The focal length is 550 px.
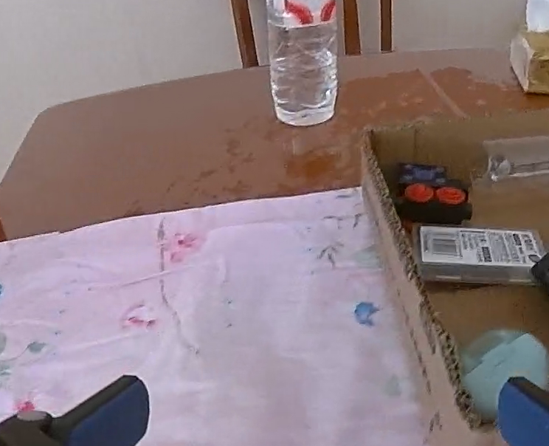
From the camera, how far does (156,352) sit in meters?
0.322

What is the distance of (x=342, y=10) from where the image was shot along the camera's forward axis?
119.9 cm

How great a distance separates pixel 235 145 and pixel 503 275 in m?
0.294

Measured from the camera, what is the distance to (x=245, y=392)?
0.292m

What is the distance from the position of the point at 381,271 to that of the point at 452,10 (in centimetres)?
115.0

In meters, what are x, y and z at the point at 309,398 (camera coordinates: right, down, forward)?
(0.018, 0.094, 0.286)

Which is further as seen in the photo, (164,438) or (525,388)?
(164,438)

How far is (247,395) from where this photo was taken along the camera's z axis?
29.1 cm

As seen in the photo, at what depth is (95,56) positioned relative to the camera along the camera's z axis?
1.242 m

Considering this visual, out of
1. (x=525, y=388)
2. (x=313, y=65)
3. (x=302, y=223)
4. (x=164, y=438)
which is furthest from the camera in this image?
(x=313, y=65)

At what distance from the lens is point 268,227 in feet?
1.325

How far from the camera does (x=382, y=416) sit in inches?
10.72

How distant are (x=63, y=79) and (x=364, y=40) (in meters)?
0.736

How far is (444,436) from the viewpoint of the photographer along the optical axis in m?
0.223

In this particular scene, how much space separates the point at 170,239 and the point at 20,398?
161 millimetres

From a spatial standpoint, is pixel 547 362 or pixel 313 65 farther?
pixel 313 65

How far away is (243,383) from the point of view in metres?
0.297

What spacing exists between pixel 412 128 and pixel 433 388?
20.3cm

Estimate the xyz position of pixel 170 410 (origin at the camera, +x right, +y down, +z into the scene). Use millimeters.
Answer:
(-58, 102, 287)

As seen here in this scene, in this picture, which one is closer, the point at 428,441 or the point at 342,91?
the point at 428,441

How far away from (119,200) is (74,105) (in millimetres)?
254

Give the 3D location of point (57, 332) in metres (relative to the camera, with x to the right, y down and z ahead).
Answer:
(-0.146, 0.071, 0.343)

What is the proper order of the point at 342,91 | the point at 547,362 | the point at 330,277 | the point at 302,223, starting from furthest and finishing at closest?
the point at 342,91 → the point at 302,223 → the point at 330,277 → the point at 547,362
